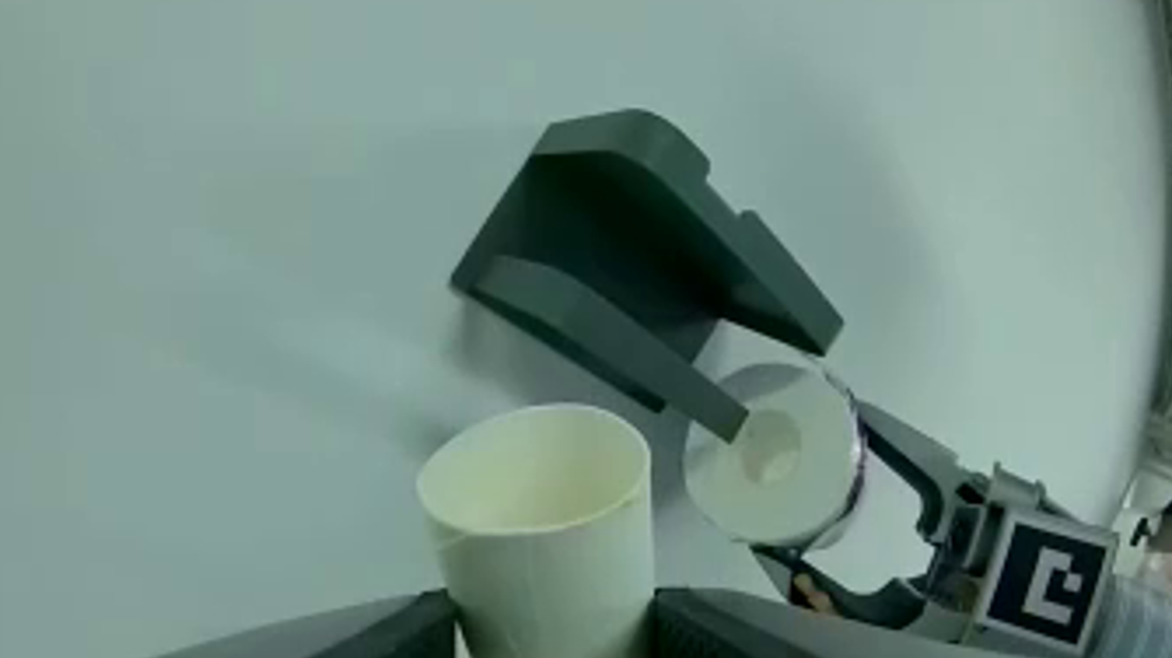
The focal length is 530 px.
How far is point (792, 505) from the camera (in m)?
0.265
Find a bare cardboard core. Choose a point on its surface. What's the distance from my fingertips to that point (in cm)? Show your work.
Where the fingertips would meet: pixel (580, 581), depth ≈ 11.0 cm
Bare cardboard core: pixel (806, 488), depth ≈ 26.2 cm
Ahead = object depth - fingertip depth = 26.2 - 11.0 = 15.2 cm
Right of the fingertips ≈ 13.3 cm
Down from the fingertips ≈ 2.8 cm
Distance = sqrt(ahead^2 + right^2 + down^2) = sqrt(15.2^2 + 13.3^2 + 2.8^2) = 20.4 cm
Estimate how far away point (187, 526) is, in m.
0.242
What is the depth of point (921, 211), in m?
0.416
